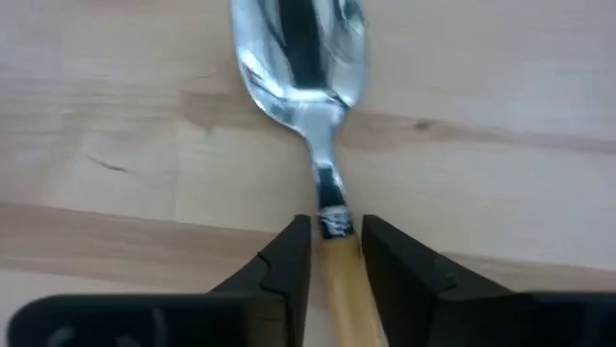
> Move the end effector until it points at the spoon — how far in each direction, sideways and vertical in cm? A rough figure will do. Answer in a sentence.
The offset is 1 centimetre left and 6 centimetres up.
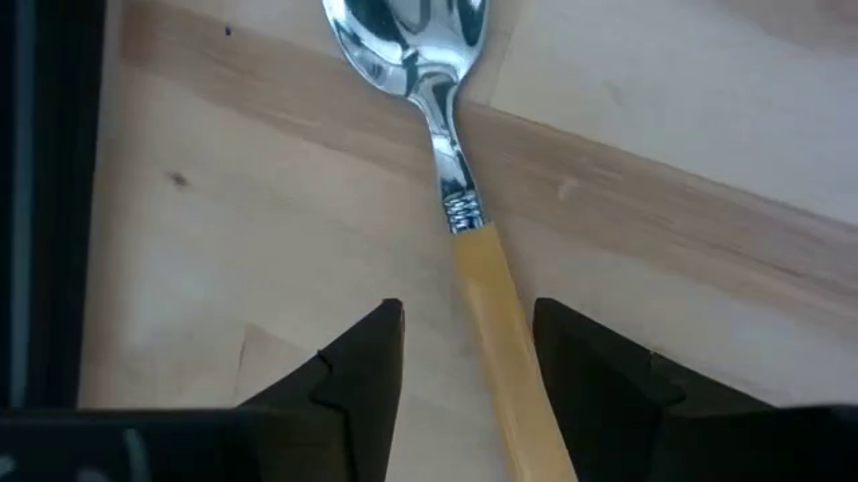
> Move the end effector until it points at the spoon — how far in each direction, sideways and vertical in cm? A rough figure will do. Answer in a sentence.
The offset is 2 centimetres left and 7 centimetres up.
